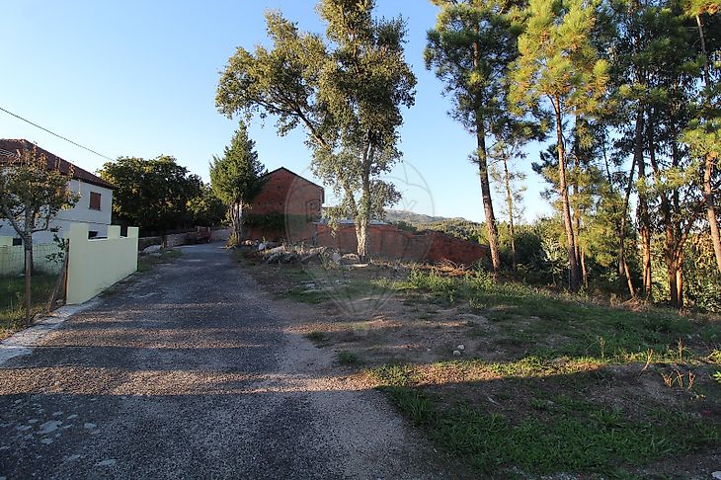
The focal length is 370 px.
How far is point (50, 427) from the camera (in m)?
3.05
